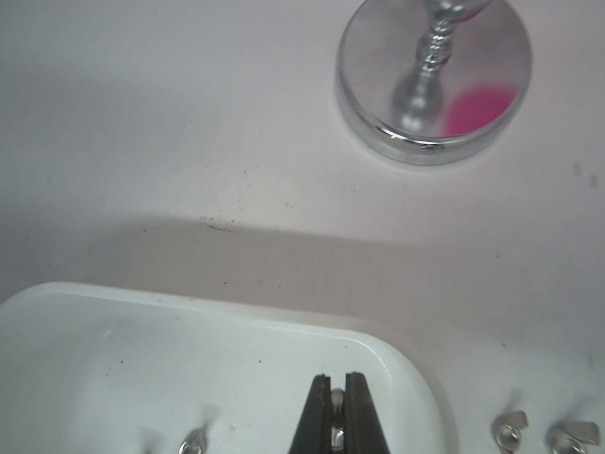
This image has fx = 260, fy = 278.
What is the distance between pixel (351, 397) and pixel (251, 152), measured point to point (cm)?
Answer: 17.9 cm
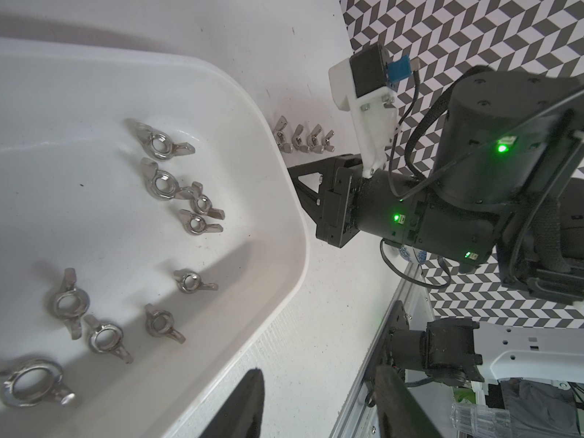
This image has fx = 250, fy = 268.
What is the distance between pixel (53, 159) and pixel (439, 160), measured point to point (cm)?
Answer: 23.3 cm
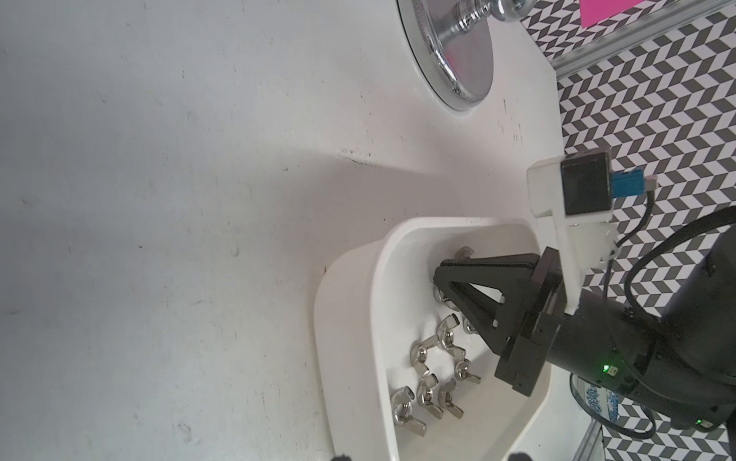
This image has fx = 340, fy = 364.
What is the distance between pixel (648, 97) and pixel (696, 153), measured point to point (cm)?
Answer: 13.5 cm
